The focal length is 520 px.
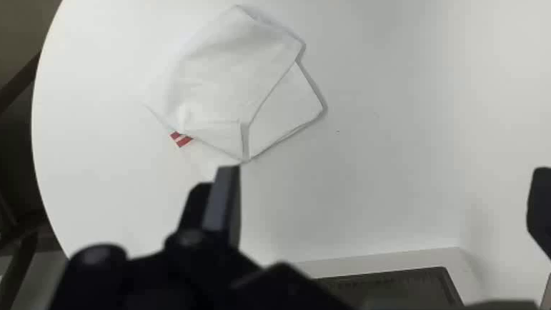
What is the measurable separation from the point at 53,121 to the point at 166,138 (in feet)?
0.514

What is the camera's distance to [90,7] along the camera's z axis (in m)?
0.661

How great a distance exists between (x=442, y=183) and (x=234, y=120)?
31.5 cm

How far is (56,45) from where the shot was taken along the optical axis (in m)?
0.683

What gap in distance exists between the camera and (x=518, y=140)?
720 mm

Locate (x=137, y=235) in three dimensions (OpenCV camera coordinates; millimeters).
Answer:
(-207, 120, 798)

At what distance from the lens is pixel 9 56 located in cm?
135.9

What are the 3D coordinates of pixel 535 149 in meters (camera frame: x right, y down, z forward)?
(0.362, -0.008, 0.725)

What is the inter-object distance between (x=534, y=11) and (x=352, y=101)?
25.2cm

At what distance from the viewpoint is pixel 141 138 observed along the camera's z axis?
0.735m

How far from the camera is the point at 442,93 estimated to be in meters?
0.697

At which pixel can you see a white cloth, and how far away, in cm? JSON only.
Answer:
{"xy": [232, 78], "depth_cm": 68.3}

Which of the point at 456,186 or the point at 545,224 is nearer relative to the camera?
the point at 545,224

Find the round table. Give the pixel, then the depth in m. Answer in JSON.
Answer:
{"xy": [469, 51], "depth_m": 0.669}

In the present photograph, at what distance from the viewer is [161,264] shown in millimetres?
116

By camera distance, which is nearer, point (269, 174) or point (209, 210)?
point (209, 210)

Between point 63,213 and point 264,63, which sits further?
point 63,213

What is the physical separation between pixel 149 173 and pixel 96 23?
0.219 metres

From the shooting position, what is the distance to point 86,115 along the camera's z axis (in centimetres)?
72.4
